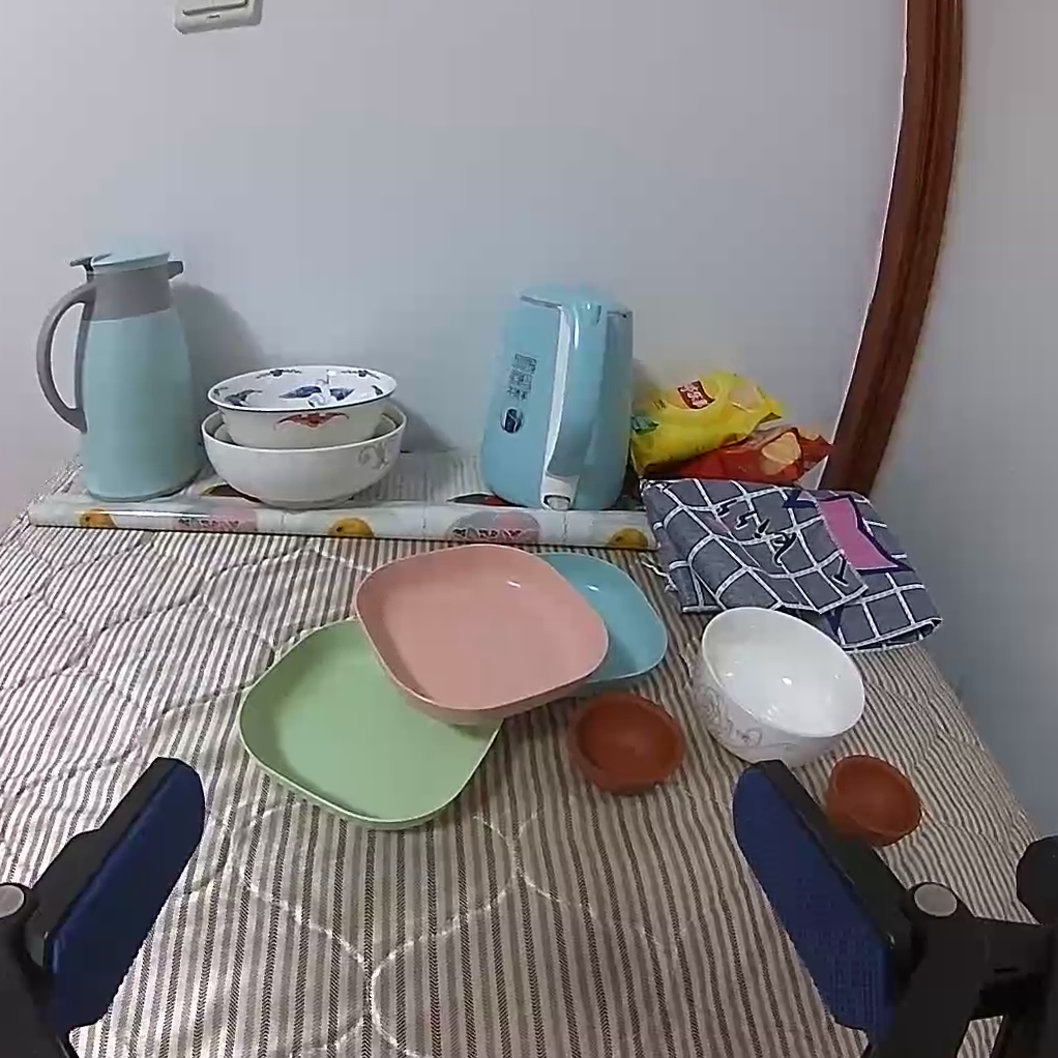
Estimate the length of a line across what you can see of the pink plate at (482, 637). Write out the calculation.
True span ≈ 13.6 cm
Edges: (383, 665), (576, 590)
Span in the image = √((576 − 383)² + (665 − 590)²) = 207 px
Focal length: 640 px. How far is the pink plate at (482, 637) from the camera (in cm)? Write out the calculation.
Depth = focal length × true span / span in the image = 640 × 13.6 / 207 = 42.0 cm
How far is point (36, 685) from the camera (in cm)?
37.2
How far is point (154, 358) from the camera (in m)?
0.514
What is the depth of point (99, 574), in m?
0.478
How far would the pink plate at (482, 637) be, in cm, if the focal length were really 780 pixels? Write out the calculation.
Depth = focal length × true span / span in the image = 780 × 13.6 / 207 = 51.2 cm
